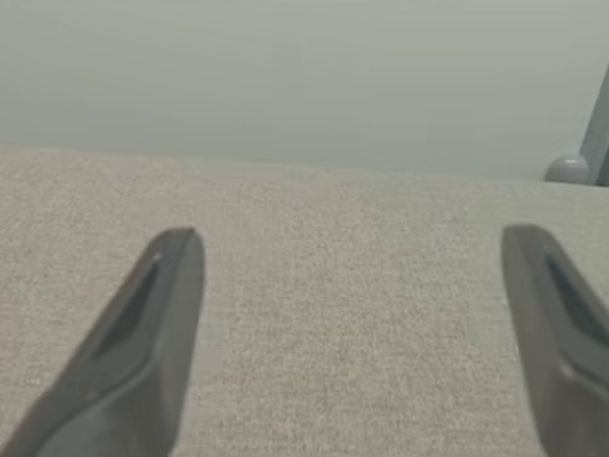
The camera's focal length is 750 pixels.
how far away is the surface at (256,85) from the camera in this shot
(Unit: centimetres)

Roughly 66.0 cm.

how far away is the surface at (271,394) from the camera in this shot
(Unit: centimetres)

Roughly 24.9 cm.

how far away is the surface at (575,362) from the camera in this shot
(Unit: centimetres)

Roughly 7.9 cm.

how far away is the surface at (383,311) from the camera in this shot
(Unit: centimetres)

Roughly 28.9 cm.

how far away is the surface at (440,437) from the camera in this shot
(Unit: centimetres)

Roughly 23.7 cm.

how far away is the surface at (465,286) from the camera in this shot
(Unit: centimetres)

Roughly 30.8 cm.

